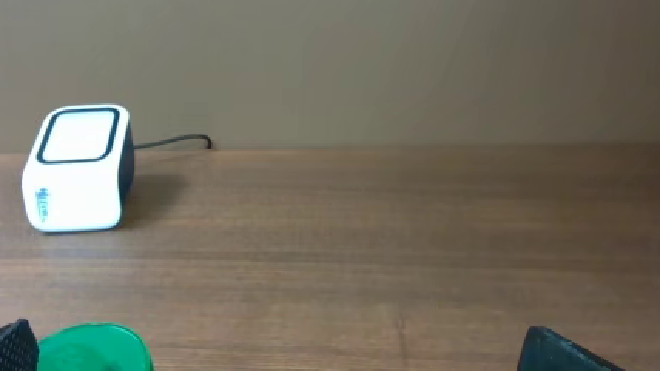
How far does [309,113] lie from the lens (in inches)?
24.16

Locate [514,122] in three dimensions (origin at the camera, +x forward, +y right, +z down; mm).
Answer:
(633, 222, -78)

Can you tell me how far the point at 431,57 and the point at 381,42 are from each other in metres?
0.06

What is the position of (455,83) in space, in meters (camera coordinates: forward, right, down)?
(0.604, 0.146, -0.121)

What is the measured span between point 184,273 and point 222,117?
0.850ft

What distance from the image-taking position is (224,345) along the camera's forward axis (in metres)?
0.34

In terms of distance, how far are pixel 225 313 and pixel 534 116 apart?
454 mm

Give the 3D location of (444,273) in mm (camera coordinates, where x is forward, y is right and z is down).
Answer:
(415, 90, 70)

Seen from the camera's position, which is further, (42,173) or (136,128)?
(136,128)

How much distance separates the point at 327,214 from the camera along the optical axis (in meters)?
0.49

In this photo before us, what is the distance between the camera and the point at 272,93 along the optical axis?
1.965 feet

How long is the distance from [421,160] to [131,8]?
37.7 centimetres

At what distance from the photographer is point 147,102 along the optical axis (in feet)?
1.96

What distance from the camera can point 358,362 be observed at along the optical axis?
1.084ft

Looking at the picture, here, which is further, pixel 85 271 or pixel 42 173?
pixel 42 173

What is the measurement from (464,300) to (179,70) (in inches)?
15.97

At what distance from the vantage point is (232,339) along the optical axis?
34.4 centimetres

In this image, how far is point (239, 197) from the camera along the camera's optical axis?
0.52 meters

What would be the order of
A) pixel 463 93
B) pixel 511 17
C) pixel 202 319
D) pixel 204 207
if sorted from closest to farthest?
pixel 202 319 → pixel 204 207 → pixel 511 17 → pixel 463 93

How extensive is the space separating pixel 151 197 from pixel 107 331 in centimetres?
30.6

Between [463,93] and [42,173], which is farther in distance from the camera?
[463,93]

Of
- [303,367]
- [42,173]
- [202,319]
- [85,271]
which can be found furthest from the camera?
[42,173]

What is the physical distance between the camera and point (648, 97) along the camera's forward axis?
0.63 metres
